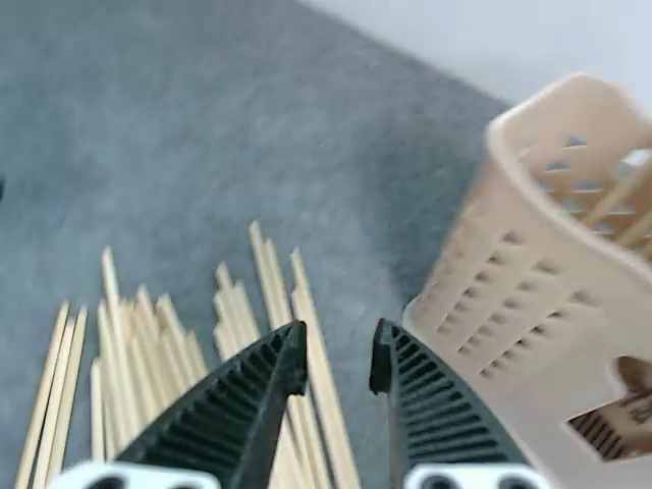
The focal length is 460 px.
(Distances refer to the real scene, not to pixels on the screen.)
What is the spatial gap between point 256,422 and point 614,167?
0.603 feet

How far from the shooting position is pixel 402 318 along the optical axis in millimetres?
286

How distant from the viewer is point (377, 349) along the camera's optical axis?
0.391 feet

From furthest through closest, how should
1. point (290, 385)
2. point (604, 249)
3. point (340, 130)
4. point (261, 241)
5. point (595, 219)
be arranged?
point (340, 130), point (261, 241), point (595, 219), point (604, 249), point (290, 385)

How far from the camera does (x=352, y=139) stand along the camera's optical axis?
366 mm

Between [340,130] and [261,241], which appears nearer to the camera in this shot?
[261,241]

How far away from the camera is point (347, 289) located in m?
0.294

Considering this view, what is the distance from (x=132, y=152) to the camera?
33.4 cm

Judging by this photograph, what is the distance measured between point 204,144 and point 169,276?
0.371 ft

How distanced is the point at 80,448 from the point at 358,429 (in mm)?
141

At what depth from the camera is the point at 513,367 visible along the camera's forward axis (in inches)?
8.45

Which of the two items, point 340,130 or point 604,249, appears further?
point 340,130

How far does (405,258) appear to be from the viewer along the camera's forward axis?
0.311 m

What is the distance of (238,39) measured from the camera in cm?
42.0

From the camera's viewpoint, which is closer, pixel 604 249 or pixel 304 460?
pixel 604 249

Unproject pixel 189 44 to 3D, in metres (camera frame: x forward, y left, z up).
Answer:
(0.409, 0.131, 0.178)

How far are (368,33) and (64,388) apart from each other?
0.389 meters

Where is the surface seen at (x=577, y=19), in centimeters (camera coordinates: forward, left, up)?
(33.9, -17.6, 16.6)

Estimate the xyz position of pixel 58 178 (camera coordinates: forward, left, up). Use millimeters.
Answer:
(315, 191, 45)

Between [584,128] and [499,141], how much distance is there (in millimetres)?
64

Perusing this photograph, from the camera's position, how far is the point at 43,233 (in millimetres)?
291

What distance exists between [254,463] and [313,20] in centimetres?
44.6

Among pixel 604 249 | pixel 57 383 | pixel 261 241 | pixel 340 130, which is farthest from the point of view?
pixel 340 130
